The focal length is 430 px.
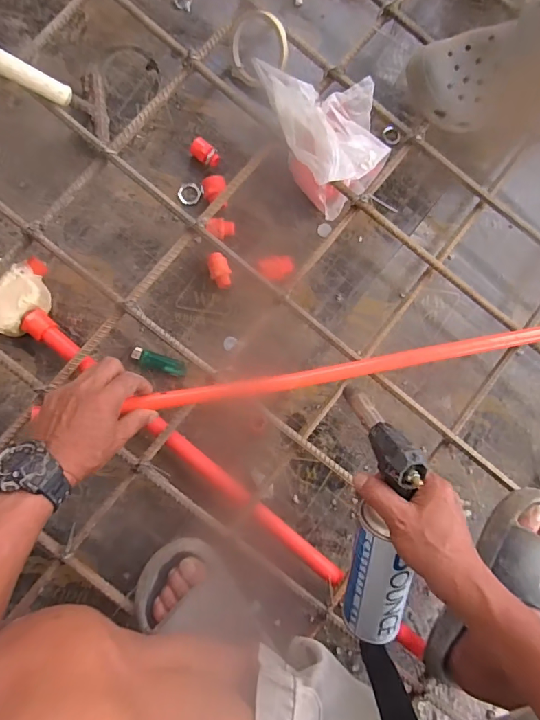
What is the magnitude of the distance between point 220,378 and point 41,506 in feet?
0.848

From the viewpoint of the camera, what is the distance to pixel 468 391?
672 millimetres

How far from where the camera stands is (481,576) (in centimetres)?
35.5

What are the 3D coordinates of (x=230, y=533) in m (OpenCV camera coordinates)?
(-0.052, 0.228, 0.570)

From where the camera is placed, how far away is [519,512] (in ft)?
1.805

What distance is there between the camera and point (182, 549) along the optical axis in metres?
0.538

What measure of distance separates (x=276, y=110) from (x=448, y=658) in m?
0.749

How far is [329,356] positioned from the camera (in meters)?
0.663

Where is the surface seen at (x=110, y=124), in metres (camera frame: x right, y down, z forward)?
(-0.236, -0.350, 0.642)

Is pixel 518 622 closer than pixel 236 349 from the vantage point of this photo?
Yes

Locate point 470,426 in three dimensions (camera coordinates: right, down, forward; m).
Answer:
(0.313, 0.105, 0.677)

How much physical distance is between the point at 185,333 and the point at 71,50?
0.455m

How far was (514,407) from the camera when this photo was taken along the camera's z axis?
2.250 ft

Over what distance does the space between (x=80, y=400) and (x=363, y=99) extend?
1.797 feet

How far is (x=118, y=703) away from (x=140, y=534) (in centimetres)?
46.2

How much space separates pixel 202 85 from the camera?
66.5 cm

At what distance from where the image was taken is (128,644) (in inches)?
9.21

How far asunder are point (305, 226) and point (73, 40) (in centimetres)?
44.1

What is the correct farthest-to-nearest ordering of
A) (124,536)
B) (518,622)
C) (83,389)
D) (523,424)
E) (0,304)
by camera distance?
(523,424), (124,536), (0,304), (83,389), (518,622)

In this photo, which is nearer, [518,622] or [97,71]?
[518,622]

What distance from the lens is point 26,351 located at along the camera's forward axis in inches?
24.65

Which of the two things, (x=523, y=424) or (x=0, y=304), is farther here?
(x=523, y=424)

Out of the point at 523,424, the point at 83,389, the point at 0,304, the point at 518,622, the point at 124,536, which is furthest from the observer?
the point at 523,424
